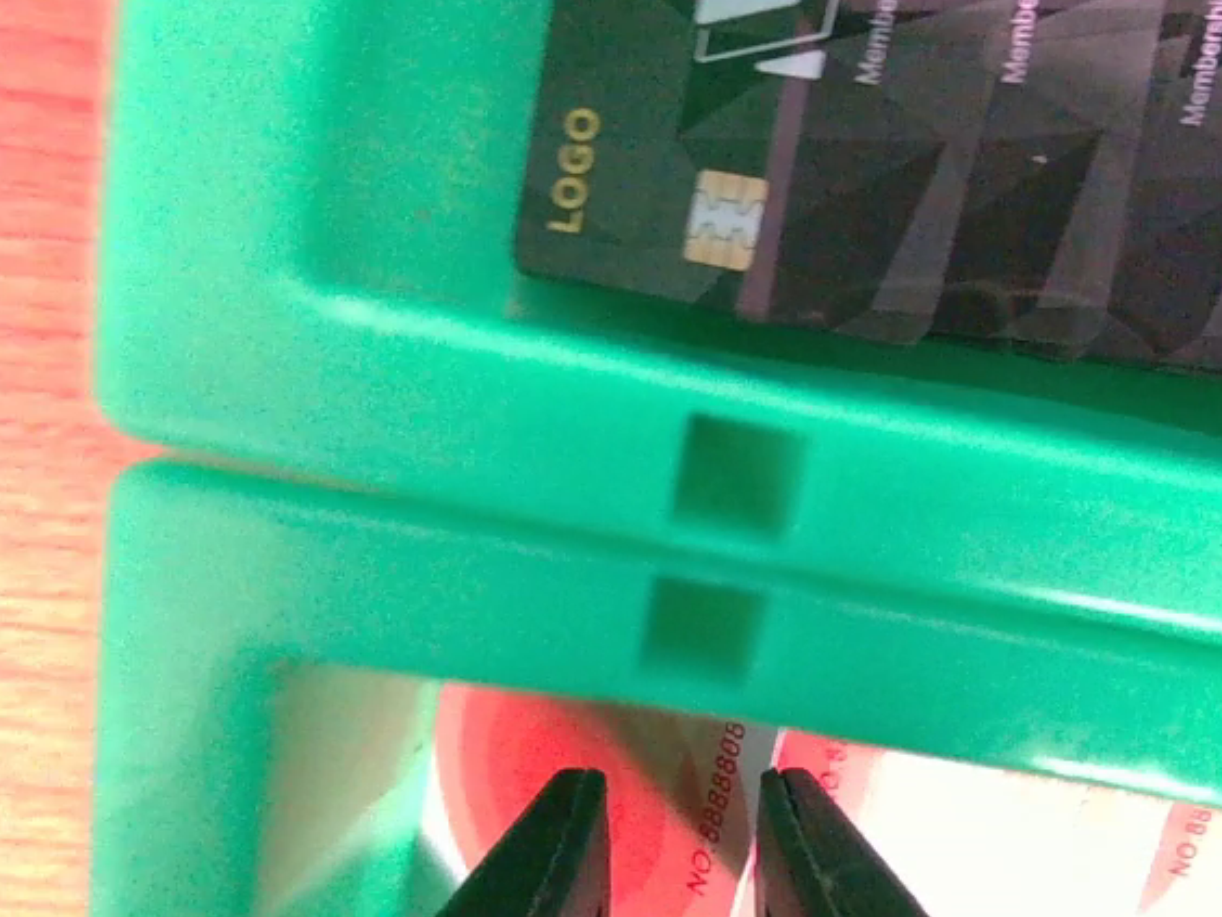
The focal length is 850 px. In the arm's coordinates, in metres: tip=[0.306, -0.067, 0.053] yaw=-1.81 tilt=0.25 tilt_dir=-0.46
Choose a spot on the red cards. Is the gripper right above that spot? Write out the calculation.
Red cards: at (521, 748)
Going straight down, the gripper lands at: (671, 752)
Offset right in the image: about -0.020 m
Offset up in the image: about -0.003 m
Image right, in the arm's axes = (cos(yaw), sin(yaw)) = (cos(-1.81), sin(-1.81)) = (-0.237, -0.972)
Image up, in the arm's axes = (-sin(yaw), cos(yaw)) = (0.972, -0.237)
Move = offset right * image right + offset up * image up = -0.020 * (-0.237, -0.972) + (-0.003) * (0.972, -0.237) = (0.002, 0.020) m
New position = tip + move = (0.306, -0.067) + (0.002, 0.020) = (0.308, -0.047) m
Distance to move = sqrt(0.002^2 + 0.020^2) = 0.02010 m
Lined up (within 0.02 m)? 0.02010 >= 0.02, so no
